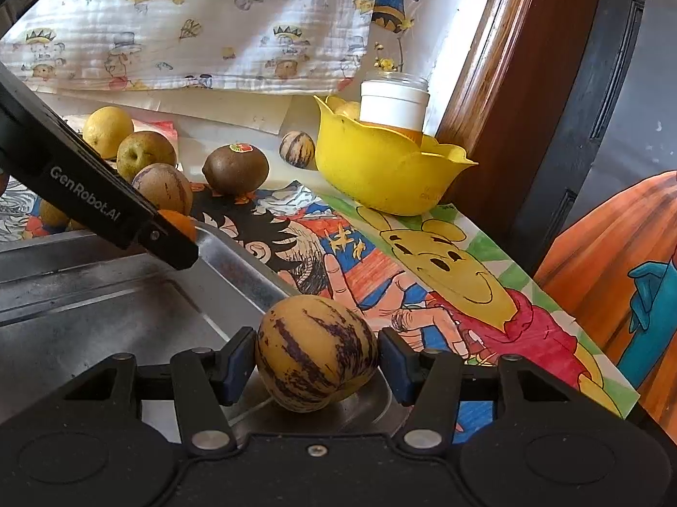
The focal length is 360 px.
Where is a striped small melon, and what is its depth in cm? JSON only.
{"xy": [314, 352], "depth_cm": 12.0}
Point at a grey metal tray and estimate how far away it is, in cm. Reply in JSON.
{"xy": [18, 317], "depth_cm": 13.5}
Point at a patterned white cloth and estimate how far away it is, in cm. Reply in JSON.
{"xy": [258, 3], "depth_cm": 37.3}
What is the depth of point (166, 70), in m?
0.370
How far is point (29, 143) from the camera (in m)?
0.077
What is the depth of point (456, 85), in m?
0.495
